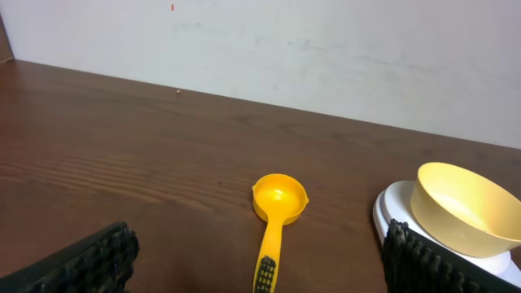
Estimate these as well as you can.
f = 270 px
Question: If the camera turned away from the pale-yellow bowl located at x=466, y=210 by mistake, from which edge of the view would the pale-yellow bowl located at x=466, y=210 leave, left or right?
Answer: right

Question: Looking at a transparency of this image from the side where it reads correctly, is the white scale located at x=391, y=207 to the right or left?
Answer: right

Question: Should a rope on the white scale located at x=391, y=207 be pulled leftwards to centre it in the frame?
Answer: yes

